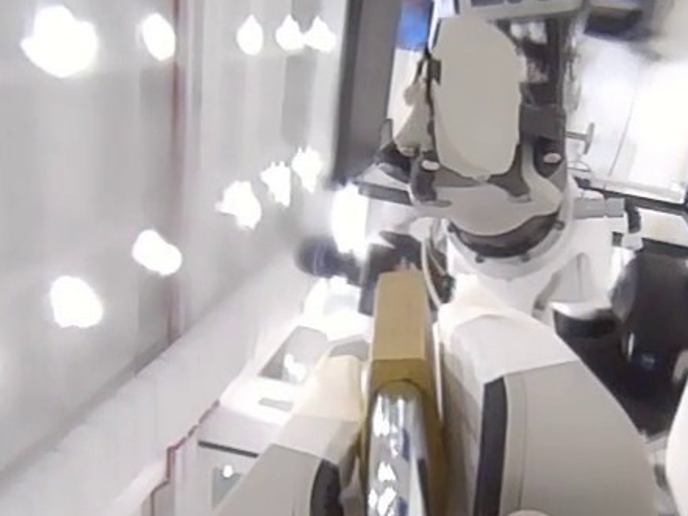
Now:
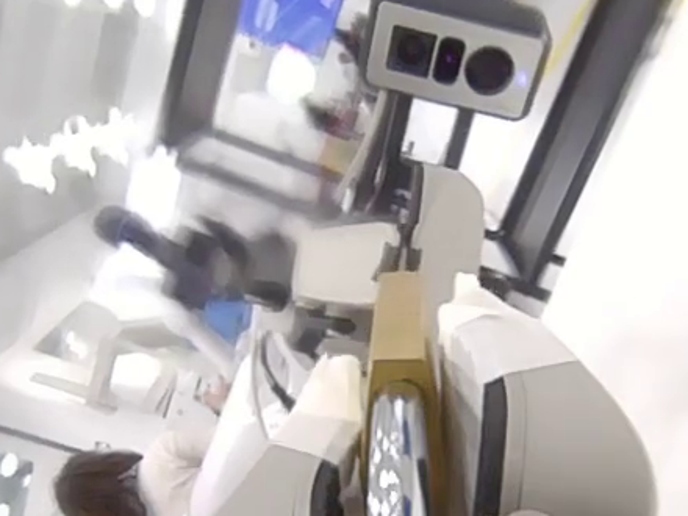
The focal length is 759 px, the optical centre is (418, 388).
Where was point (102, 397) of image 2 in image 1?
hidden
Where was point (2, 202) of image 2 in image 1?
[222, 247]
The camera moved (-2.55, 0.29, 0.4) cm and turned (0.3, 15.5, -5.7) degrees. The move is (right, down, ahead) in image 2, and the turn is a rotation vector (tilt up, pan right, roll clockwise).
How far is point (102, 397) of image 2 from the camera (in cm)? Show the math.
Same point in image 1: hidden, so can't triangulate
Depth by eye ≈ 515.7 cm
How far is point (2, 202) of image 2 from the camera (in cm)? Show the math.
Same point in image 1: (222, 247)
Lens distortion: small
With the camera's turn undone = (222, 247) rotated by (-0.3, -15.5, 5.7) degrees = (-2, 203)
Parallax in x = -2 − 2 = -4 px, too small to triangulate
Depth by eye ≈ 492.6 cm
